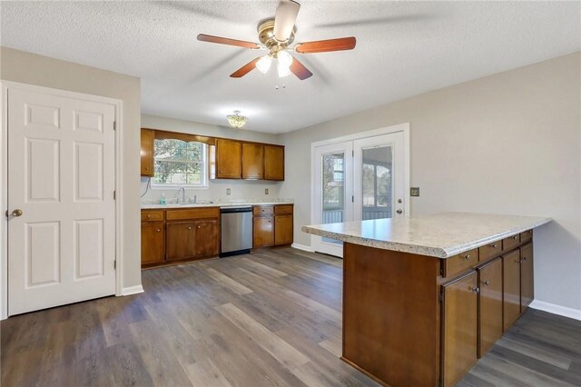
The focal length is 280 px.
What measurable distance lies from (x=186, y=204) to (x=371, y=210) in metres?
2.83

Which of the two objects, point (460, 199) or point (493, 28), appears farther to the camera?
point (460, 199)

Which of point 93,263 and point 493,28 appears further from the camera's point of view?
point 93,263

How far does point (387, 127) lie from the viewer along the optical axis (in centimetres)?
397

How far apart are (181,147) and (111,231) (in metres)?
2.41

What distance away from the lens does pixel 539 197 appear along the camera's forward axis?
2.69 metres

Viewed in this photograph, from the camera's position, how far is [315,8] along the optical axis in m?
1.91

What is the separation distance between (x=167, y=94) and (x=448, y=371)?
12.7 feet

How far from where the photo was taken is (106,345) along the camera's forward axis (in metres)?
2.04

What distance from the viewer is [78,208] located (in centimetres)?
278

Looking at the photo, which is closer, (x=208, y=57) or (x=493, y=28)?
(x=493, y=28)

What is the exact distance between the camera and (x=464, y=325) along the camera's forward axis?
5.28 ft

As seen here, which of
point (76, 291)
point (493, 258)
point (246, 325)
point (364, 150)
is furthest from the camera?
point (364, 150)

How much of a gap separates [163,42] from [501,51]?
2.90 metres

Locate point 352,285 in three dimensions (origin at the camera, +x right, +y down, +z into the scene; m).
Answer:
(0.40, 0.59, 1.81)

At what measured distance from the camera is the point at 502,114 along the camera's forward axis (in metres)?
2.93

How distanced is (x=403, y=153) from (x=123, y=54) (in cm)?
334

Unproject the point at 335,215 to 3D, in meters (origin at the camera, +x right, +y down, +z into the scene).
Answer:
(0.77, 0.38, 4.87)

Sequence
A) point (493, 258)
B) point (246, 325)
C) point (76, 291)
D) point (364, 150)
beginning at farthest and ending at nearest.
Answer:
1. point (364, 150)
2. point (76, 291)
3. point (246, 325)
4. point (493, 258)

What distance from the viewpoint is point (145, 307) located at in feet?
8.87

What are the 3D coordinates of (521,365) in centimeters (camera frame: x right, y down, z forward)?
(149, 111, 184)

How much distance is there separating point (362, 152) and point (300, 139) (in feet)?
5.24

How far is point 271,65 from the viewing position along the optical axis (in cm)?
279
